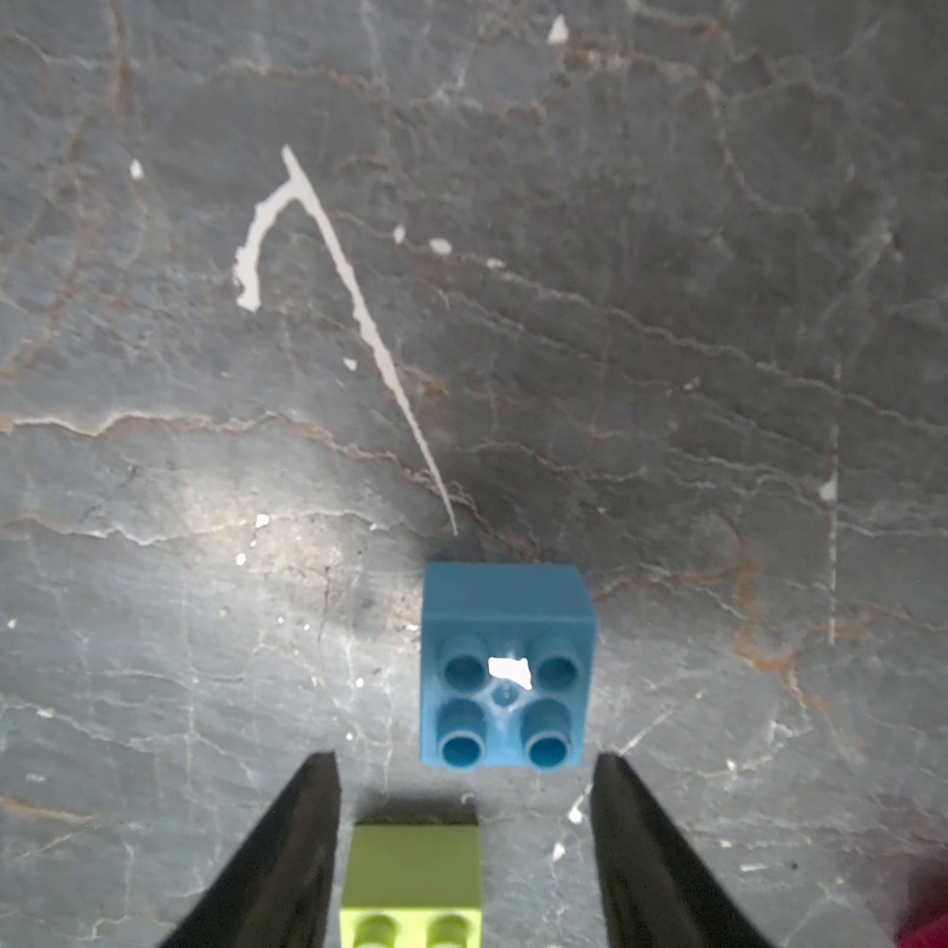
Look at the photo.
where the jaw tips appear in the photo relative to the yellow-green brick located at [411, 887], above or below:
above
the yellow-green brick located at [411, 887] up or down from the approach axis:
down
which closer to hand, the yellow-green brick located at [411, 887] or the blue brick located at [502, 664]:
the blue brick
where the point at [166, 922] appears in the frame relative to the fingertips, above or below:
below
